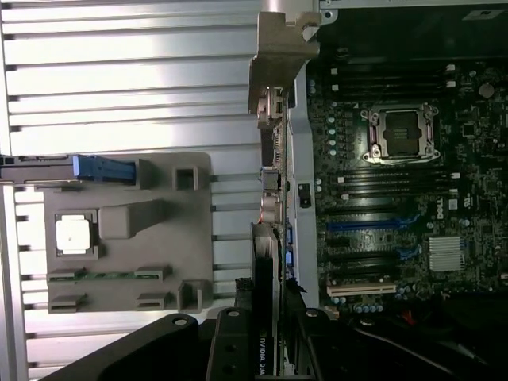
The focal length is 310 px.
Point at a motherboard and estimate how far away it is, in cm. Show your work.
Pixel: (409, 138)
Opposite edges: (407, 64), (407, 302)
Apparent span = 302 - 64 = 238 px
True span ≈ 30.7 cm
Depth = focal length · true span / apparent span = 310 · 30.7 / 238 = 40.0 cm
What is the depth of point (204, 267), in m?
0.417
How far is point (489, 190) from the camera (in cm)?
40.7
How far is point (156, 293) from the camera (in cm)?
41.0
